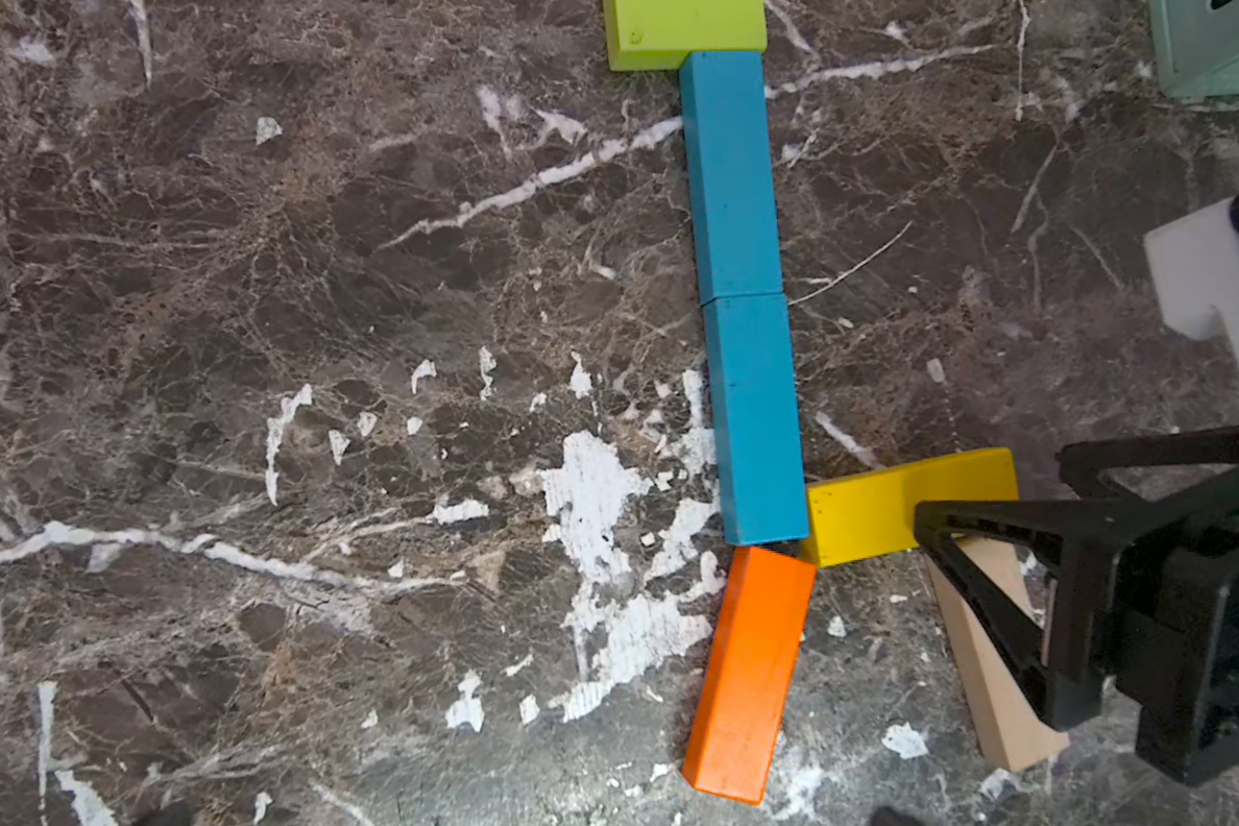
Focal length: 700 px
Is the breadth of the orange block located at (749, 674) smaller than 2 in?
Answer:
Yes.
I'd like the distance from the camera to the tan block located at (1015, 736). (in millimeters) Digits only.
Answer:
287
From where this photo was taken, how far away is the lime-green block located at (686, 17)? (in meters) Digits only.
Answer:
0.270
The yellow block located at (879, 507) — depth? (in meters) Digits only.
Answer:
0.278
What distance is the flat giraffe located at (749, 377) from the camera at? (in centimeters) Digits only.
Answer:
27.1
